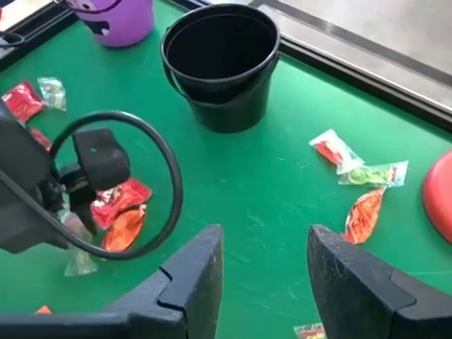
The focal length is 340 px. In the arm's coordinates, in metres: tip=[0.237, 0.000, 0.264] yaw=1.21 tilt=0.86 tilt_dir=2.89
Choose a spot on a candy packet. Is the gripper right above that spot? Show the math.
Candy packet: pixel (328, 142)
Spot straight below the gripper: (286, 331)
Offset right in the picture ≈ 0.069 m
Offset up in the picture ≈ 0.234 m
Picture right, in the arm's axes = (cos(yaw), sin(yaw)) = (cos(1.21), sin(1.21)) = (0.353, 0.936)
Picture up, in the arm's axes = (-sin(yaw), cos(yaw)) = (-0.936, 0.353)
Move = offset right × picture right + offset up × picture up = 0.069 × (0.353, 0.936) + 0.234 × (-0.936, 0.353) = (-0.195, 0.147) m
New position = tip + move = (0.237, 0.000) + (-0.195, 0.147) = (0.042, 0.147) m
Length of the move = √((-0.195)² + 0.147²) = 0.244 m
Lined up (within 0.02 m)? 0.244 ≥ 0.02, so no
